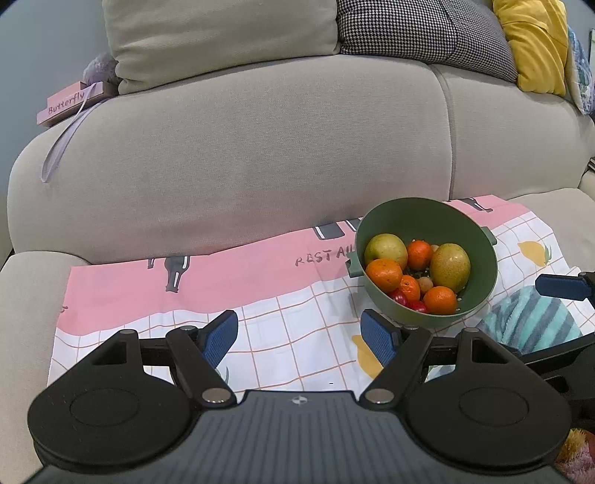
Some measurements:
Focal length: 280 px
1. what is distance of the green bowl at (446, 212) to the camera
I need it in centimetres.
37.0
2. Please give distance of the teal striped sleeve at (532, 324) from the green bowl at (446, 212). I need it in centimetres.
20.9
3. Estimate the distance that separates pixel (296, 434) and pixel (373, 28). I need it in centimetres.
57.1
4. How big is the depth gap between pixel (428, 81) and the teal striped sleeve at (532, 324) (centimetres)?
20.9
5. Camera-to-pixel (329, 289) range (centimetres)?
36.4
